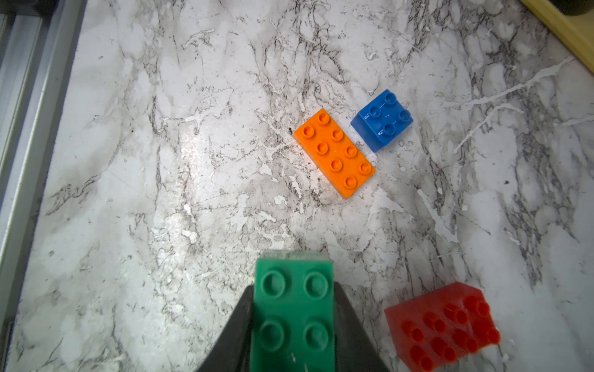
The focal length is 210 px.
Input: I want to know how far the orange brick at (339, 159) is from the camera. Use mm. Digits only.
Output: 151
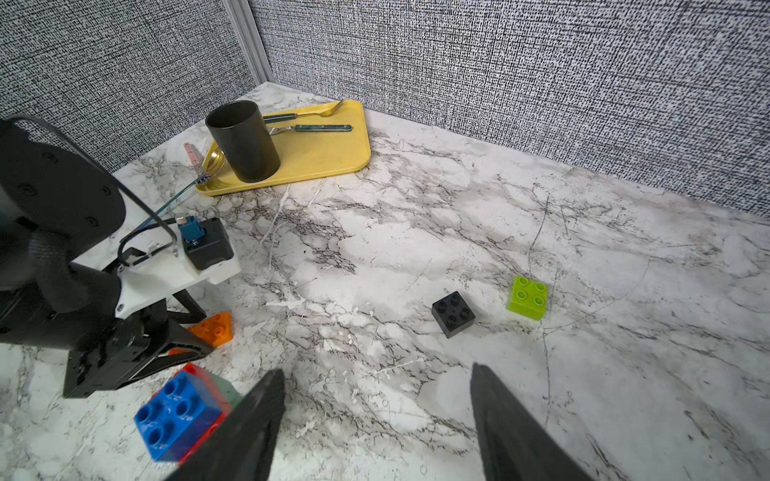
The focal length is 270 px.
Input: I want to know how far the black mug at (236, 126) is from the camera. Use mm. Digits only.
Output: 397
